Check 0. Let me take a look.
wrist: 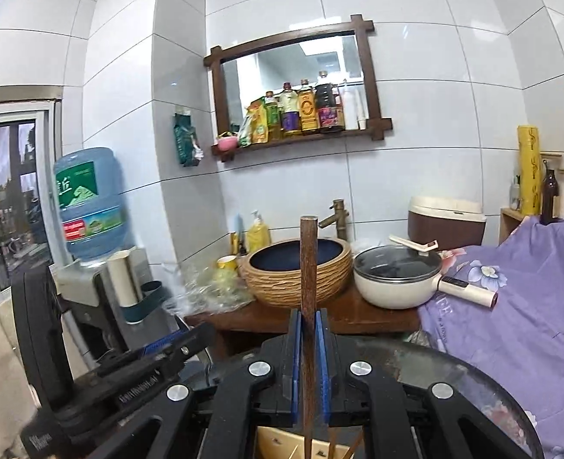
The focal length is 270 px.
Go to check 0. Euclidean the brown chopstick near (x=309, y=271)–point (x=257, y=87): 117.3 cm
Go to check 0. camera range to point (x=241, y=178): 119.2 cm
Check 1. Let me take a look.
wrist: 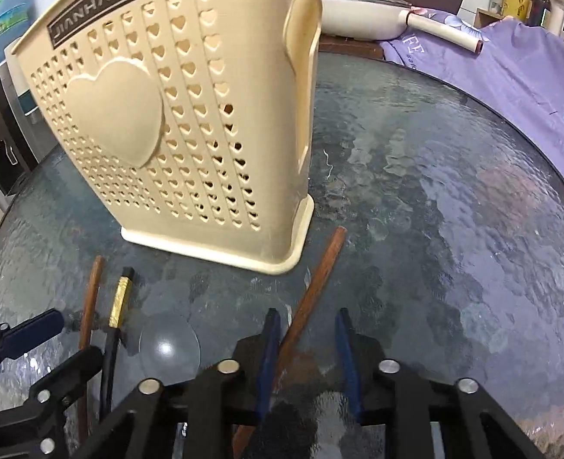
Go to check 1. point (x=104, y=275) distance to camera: 15.4 cm
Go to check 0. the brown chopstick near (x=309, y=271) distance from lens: 11.5 cm
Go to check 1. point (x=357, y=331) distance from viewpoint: 12.2 cm
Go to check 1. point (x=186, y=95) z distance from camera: 6.9 cm
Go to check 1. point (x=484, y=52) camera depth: 35.1 cm
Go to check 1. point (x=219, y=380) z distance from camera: 7.0 cm
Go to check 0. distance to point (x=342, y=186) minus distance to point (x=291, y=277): 31.7 cm
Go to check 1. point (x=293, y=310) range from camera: 13.2 cm
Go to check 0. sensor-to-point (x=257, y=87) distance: 107.9 cm
